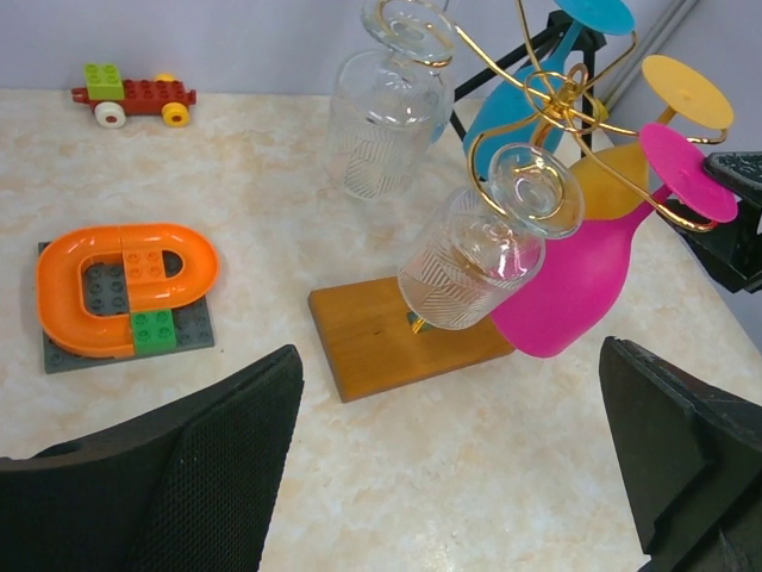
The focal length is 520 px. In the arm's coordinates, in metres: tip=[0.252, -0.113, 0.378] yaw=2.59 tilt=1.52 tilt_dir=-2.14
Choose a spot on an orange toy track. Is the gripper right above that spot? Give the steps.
Orange toy track: pixel (93, 336)
Going straight down, the gripper lands at: (295, 557)
Offset right in the image ≈ -0.196 m
Offset up in the image ≈ 0.147 m
Image right, in the arm's axes = (cos(yaw), sin(yaw)) = (cos(2.59), sin(2.59)) = (-0.852, 0.524)
Image up, in the arm's axes = (-sin(yaw), cos(yaw)) = (-0.524, -0.852)
Move = offset right × image right + offset up × image up = -0.196 × (-0.852, 0.524) + 0.147 × (-0.524, -0.852) = (0.090, -0.228) m
New position = tip + move = (0.252, -0.113) + (0.090, -0.228) = (0.342, -0.341) m
Distance to move = √(0.090² + (-0.228)²) = 0.245 m
Lined up (within 0.02 m)? 0.245 ≥ 0.02, so no
